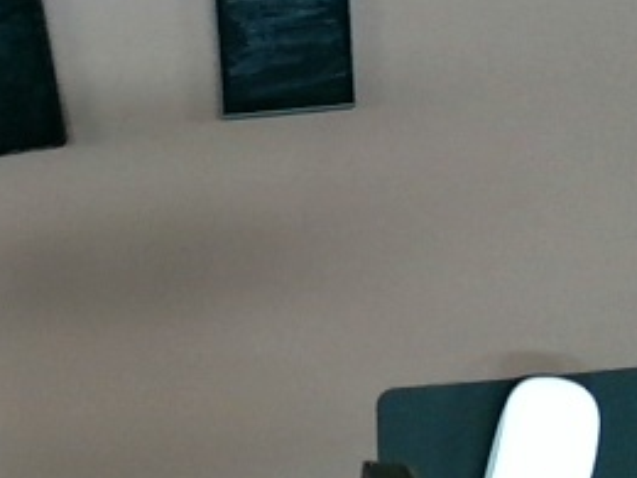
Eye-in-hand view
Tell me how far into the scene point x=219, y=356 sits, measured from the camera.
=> 0.563 m.
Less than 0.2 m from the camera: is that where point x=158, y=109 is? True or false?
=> False.
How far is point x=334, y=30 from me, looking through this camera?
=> 0.505 m.
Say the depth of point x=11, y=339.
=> 0.537 m.
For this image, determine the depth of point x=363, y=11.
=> 0.512 m.
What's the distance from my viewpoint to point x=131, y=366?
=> 0.555 m.
